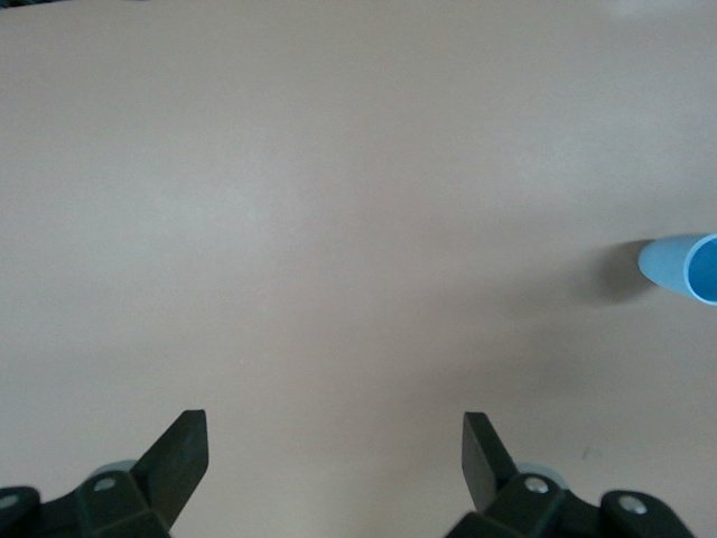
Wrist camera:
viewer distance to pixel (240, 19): 53.2 cm.
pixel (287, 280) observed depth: 57.7 cm.
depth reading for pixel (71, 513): 10.1 cm.
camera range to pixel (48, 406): 60.7 cm.
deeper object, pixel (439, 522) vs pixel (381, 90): Pixel (439, 522).
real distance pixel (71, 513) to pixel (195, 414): 4.6 cm.
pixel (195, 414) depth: 14.4 cm.
